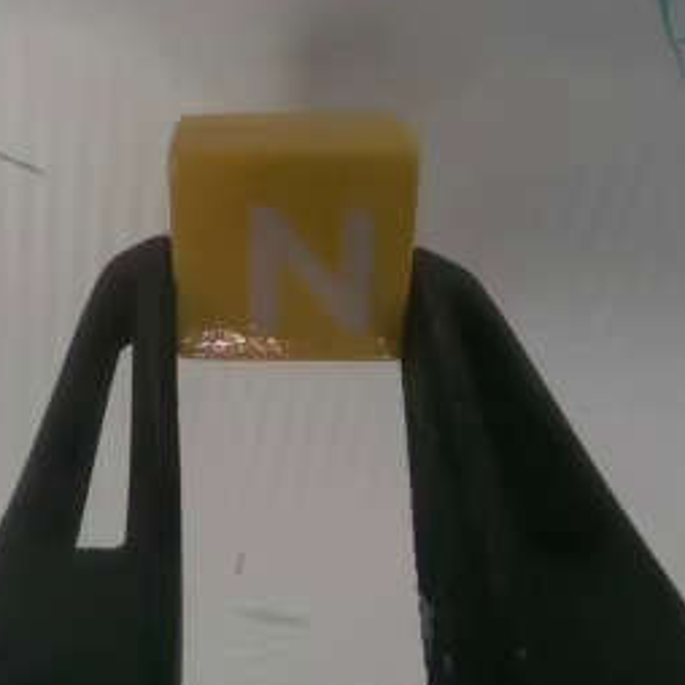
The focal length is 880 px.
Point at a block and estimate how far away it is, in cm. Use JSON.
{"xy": [292, 182], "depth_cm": 10.9}
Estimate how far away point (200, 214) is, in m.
0.112
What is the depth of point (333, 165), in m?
0.108
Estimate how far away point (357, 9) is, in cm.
13.7
